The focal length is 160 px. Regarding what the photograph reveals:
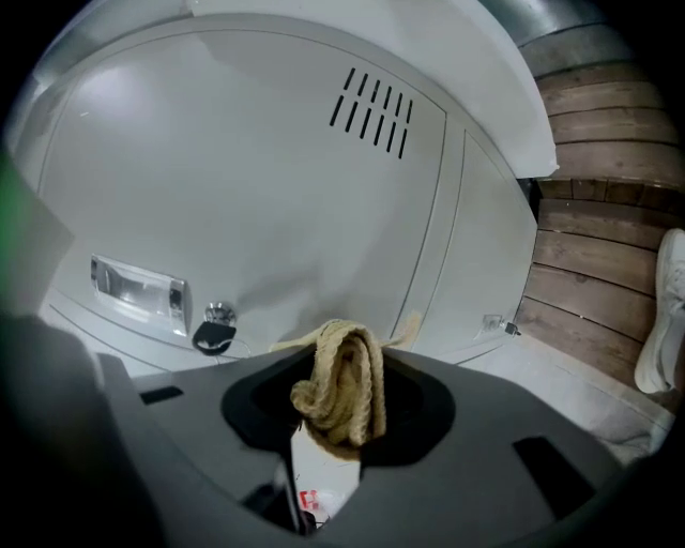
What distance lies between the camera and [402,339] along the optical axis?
0.148 m

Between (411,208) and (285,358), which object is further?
(411,208)

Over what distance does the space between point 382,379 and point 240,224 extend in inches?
4.77

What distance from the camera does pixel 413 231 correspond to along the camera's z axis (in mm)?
120

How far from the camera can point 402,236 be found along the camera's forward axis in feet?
0.387

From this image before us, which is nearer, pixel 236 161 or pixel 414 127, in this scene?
pixel 236 161

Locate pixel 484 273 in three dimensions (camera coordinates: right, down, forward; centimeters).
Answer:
(18.3, 0.3, 17.1)

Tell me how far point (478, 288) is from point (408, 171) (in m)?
0.173

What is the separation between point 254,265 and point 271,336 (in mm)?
51

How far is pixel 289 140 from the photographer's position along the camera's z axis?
0.261ft

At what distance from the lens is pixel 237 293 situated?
91 millimetres

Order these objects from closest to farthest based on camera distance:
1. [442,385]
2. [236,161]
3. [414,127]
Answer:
[442,385]
[236,161]
[414,127]

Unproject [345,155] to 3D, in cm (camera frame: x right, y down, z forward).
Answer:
(0.1, -7.5, 9.2)

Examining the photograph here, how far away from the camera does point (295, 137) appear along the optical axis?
0.263ft

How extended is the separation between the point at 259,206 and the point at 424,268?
13.3cm

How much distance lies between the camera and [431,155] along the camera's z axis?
0.111 m

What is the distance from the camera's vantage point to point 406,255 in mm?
123
